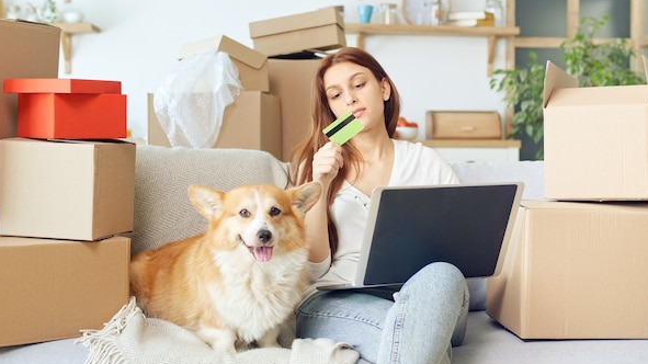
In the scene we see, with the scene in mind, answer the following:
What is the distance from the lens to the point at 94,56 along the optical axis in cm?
478

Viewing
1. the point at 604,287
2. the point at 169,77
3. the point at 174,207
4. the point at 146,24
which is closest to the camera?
the point at 604,287

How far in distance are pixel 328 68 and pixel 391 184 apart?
365mm

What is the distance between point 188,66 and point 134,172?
1.26 m

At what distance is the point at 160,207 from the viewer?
6.64ft

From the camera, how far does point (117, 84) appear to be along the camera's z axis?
5.94 feet

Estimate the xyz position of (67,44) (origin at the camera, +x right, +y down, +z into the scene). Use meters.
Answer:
(-1.62, -0.87, 4.70)

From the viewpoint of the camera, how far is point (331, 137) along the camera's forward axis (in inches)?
70.1

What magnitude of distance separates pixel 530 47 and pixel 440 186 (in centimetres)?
407

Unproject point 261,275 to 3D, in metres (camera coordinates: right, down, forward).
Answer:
(-0.14, 0.21, 1.66)

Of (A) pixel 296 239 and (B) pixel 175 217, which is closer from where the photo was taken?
(A) pixel 296 239

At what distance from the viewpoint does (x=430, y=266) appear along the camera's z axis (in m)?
1.57

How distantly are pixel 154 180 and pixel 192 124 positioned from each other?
0.86 m

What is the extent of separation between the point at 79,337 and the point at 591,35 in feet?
13.9

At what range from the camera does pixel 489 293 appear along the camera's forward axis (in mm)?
1899

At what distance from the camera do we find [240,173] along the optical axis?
2.10m

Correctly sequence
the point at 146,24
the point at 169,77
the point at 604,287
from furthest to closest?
the point at 146,24
the point at 169,77
the point at 604,287

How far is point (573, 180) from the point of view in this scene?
1722 mm

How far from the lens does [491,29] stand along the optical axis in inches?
194

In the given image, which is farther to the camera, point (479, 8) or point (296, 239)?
point (479, 8)

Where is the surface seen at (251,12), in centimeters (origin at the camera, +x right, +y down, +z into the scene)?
(-47, -111, 488)

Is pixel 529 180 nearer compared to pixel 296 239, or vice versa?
pixel 296 239

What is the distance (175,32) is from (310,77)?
193cm
